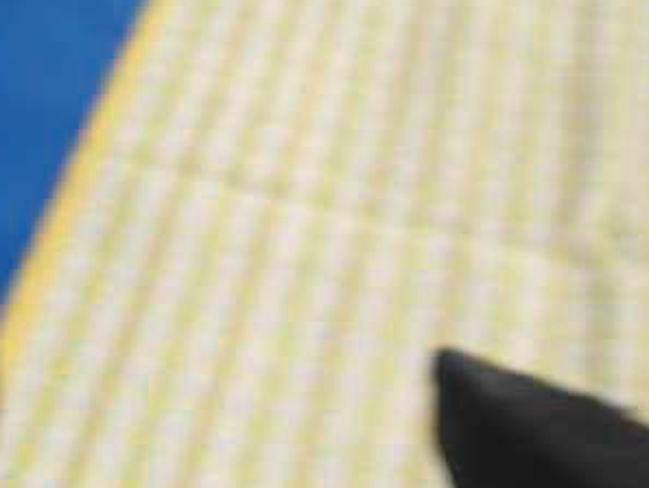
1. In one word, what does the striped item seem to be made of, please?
Fabric
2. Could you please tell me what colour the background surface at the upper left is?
Plain blue
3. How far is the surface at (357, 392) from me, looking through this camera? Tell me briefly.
Along the camera's viewing axis, the surface at (357, 392) is 33.7 cm out.
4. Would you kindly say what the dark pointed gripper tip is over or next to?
The dark tip is over the pale striped cloth.
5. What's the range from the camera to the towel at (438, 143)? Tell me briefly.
The towel at (438, 143) is at a depth of 39.6 cm.
